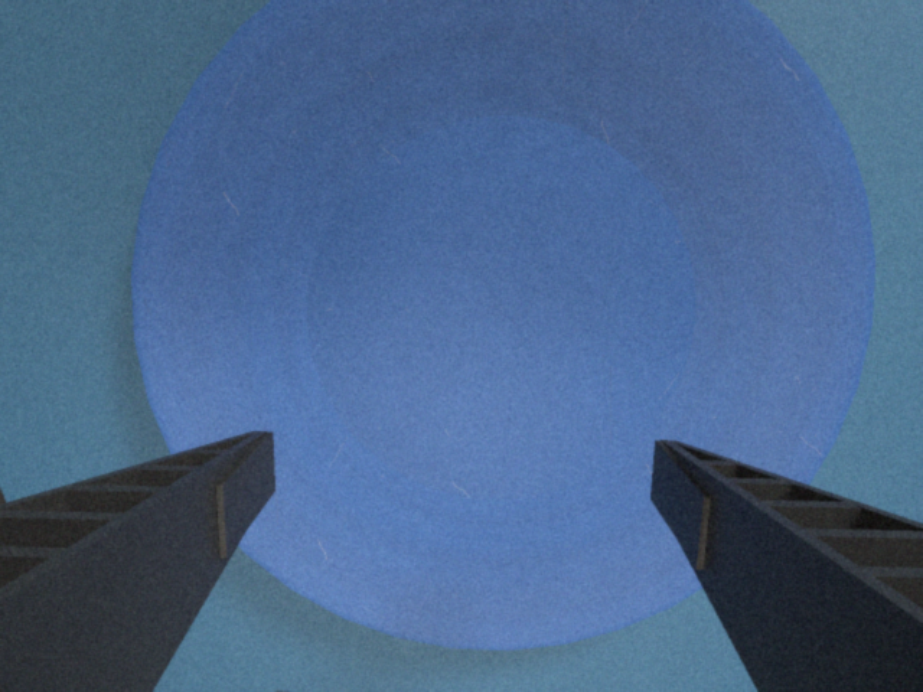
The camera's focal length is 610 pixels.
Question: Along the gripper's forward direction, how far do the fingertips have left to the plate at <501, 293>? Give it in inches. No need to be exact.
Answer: 3 in

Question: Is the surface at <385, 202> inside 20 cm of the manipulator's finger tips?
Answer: yep

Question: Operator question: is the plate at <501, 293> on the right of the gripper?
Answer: yep

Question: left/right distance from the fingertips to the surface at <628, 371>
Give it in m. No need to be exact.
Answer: right: 0.06 m

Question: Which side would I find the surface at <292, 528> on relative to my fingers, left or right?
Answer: left

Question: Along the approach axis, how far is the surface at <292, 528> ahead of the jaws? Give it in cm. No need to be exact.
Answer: 7 cm

